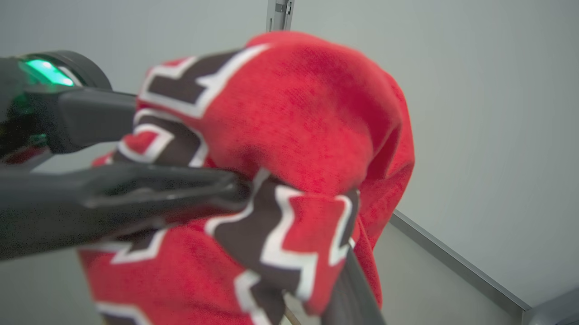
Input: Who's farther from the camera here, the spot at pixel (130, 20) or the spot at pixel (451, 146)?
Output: spot at pixel (451, 146)
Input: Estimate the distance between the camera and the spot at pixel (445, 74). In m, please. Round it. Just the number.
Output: 0.45
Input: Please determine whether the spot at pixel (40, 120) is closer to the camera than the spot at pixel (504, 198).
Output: Yep
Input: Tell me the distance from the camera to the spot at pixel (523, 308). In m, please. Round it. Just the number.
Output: 0.49
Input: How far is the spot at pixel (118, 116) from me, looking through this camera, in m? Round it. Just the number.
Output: 0.10
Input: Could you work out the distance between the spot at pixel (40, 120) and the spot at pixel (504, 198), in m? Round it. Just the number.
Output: 0.68
